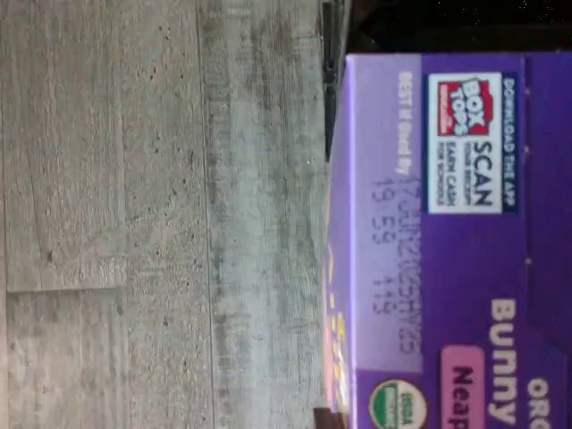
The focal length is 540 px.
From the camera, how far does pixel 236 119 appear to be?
37.5 cm

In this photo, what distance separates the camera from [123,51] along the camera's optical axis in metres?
0.379

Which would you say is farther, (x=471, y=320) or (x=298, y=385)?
(x=298, y=385)

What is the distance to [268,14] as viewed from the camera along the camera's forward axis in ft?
1.237

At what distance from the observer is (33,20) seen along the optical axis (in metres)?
0.382

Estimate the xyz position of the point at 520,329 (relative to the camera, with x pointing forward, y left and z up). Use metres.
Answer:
(0.095, -0.040, -0.018)

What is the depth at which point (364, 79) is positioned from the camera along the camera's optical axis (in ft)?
0.322

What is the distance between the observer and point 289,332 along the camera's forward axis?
36.8 cm

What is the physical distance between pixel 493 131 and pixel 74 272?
33.8 cm

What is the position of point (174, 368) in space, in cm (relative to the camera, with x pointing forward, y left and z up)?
(36.9, 8.1, -9.8)

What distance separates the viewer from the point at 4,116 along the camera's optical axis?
0.381 meters

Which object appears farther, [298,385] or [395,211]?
[298,385]

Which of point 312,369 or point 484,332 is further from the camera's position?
point 312,369

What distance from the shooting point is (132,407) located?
0.369m

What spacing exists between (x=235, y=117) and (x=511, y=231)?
30.1 cm

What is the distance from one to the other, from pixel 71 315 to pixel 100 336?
0.082 ft

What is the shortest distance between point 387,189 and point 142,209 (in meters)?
0.303

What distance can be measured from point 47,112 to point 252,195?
0.508 ft

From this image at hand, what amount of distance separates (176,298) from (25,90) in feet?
0.592

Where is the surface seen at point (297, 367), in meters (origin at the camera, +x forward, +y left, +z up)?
(0.367, -0.002, -0.098)

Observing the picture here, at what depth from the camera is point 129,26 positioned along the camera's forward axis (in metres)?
0.379
